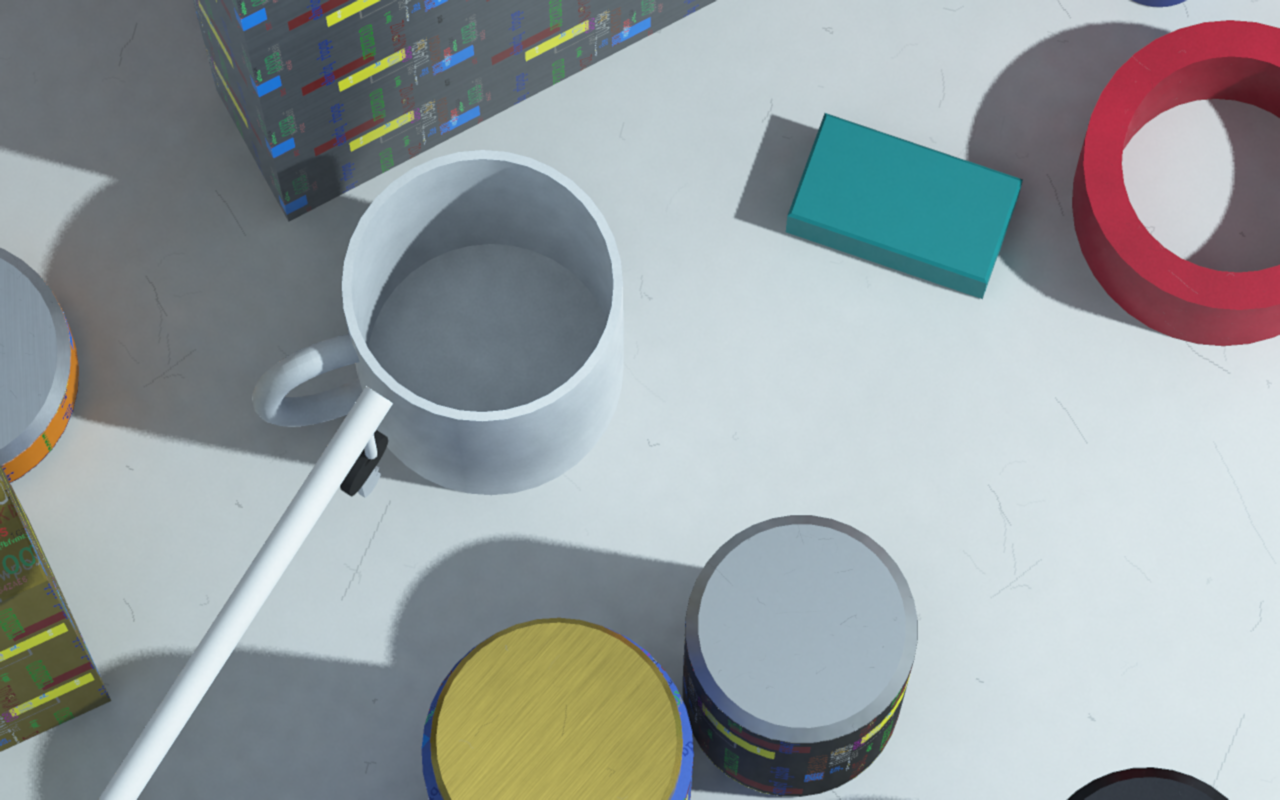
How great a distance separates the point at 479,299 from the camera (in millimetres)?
1765

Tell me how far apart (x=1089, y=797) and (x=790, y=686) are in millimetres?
100

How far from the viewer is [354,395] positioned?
173.0 centimetres

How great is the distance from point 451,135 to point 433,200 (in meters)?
0.080

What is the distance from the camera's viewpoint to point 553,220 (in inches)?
67.66

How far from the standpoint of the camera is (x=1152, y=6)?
5.883 ft

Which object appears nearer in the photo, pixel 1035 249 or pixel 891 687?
pixel 891 687

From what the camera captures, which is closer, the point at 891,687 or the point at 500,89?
the point at 891,687

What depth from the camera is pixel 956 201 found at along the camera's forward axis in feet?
5.754

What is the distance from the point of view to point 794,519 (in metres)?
1.639

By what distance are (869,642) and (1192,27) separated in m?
0.260

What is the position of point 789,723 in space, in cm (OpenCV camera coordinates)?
(4.7, 10.2, 162.1)

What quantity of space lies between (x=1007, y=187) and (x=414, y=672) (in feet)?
0.857

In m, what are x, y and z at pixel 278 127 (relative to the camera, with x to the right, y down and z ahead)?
(-0.118, -0.089, 1.674)

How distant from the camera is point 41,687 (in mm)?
1670

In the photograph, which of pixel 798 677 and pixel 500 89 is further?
pixel 500 89

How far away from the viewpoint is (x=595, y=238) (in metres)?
1.688
